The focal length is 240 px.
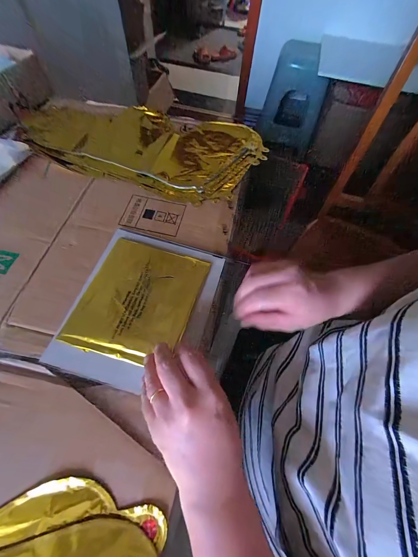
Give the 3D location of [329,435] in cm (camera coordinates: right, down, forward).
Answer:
(10.7, 14.0, 20.9)

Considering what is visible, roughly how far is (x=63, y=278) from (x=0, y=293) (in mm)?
76

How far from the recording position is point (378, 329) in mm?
207

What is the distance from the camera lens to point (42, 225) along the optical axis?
1.129ft

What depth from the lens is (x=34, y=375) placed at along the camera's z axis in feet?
0.845

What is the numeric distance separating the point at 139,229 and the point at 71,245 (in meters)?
0.096

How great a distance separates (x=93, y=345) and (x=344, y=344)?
0.273 m

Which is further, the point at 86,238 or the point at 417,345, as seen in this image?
the point at 86,238

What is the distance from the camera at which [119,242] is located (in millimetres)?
336

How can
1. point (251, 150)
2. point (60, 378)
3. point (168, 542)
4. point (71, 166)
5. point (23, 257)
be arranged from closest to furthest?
point (168, 542), point (60, 378), point (23, 257), point (71, 166), point (251, 150)

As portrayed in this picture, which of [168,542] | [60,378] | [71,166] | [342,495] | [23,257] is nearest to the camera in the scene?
[342,495]

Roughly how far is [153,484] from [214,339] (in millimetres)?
146

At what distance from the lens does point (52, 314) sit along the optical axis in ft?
0.954

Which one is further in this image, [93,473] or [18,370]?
[18,370]

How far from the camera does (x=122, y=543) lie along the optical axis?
19.7 centimetres

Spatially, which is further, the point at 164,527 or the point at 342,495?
the point at 164,527

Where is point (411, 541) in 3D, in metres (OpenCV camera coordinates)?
(0.101, 0.132, 0.118)

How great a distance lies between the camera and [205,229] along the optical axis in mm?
367

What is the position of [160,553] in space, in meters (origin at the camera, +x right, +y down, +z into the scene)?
(-0.040, 0.229, 0.196)

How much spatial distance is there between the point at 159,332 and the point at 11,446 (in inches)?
6.80

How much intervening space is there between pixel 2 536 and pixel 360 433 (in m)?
0.302

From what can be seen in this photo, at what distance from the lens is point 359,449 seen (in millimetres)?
168

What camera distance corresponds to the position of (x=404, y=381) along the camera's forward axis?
162 mm
